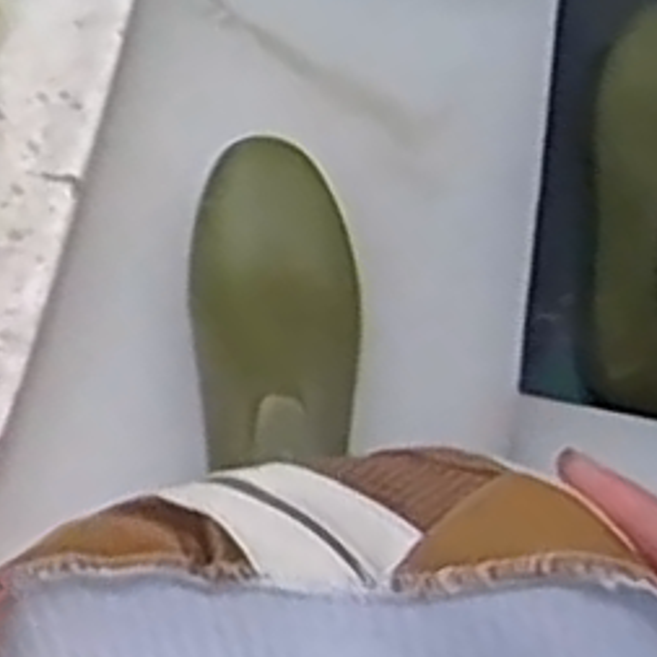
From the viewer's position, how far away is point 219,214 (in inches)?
27.77

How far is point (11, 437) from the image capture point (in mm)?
705

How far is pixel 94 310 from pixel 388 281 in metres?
0.150

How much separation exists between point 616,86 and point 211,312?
30.5cm

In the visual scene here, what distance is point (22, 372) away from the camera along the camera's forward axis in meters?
0.690

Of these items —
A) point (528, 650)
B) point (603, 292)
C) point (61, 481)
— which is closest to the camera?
point (528, 650)

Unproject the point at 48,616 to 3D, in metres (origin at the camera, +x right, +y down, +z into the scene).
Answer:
(-0.085, 0.087, 0.454)

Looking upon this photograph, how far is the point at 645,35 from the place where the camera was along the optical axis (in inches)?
34.00

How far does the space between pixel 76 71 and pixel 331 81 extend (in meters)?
0.135

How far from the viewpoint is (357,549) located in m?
0.450

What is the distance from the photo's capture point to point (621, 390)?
755mm

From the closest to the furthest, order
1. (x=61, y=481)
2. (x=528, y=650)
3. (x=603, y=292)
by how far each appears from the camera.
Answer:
(x=528, y=650) → (x=61, y=481) → (x=603, y=292)

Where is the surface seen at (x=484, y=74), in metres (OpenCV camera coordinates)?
(0.085, -0.138, 0.815)

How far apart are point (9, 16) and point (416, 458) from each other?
43.6 cm

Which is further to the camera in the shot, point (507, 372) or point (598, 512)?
point (507, 372)

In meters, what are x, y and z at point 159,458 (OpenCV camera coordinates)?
(-0.081, 0.062, 0.721)

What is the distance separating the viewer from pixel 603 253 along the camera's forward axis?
812 mm

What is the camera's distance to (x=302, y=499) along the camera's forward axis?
0.457 m

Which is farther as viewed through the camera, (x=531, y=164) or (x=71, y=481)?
(x=531, y=164)

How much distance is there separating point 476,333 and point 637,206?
12.3cm

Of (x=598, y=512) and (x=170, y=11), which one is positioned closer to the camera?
(x=598, y=512)

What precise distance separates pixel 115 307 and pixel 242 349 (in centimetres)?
11.3

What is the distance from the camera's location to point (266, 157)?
2.378 feet
